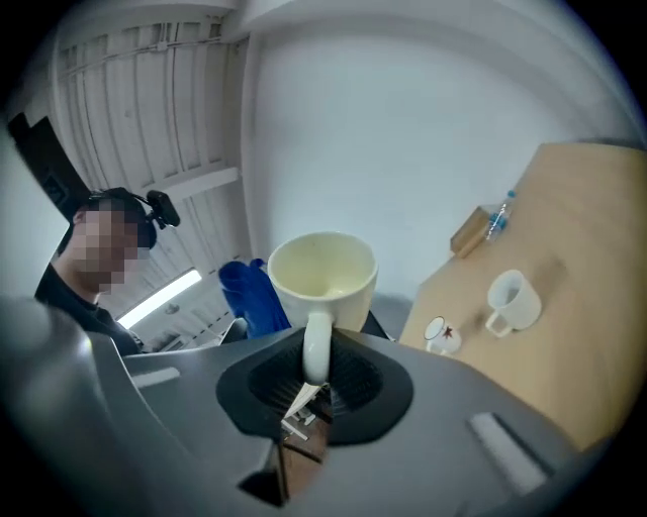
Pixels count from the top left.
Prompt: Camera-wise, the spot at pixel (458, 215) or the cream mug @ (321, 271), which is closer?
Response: The cream mug @ (321, 271)

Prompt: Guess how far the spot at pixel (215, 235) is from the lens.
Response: ~192.2 centimetres

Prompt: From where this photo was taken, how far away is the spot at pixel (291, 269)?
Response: ~13.3 centimetres

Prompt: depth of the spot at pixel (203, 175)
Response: ~115.2 centimetres

